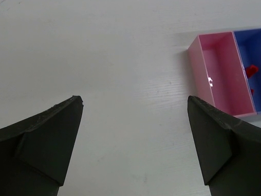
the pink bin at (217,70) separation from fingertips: 346 millimeters.
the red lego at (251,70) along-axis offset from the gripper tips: 200 millimeters.
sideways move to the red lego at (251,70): Right by 244 millimeters.
